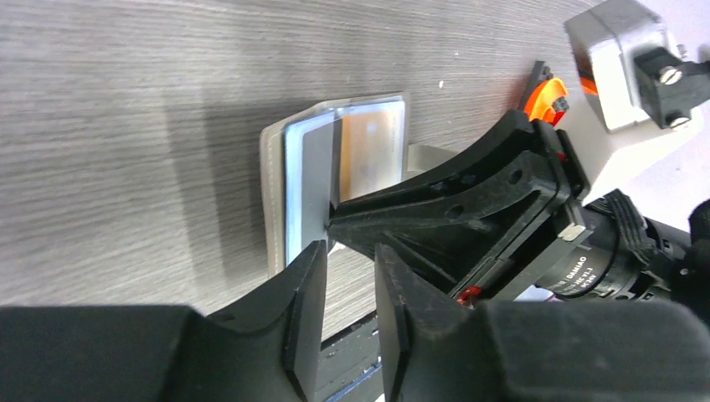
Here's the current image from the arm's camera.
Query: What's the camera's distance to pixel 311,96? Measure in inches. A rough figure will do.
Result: 8 inches
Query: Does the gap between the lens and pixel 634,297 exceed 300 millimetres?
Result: No
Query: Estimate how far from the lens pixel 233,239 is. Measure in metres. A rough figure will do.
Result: 0.20 metres
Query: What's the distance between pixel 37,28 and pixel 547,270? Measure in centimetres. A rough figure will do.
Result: 22 centimetres
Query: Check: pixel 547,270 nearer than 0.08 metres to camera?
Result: No
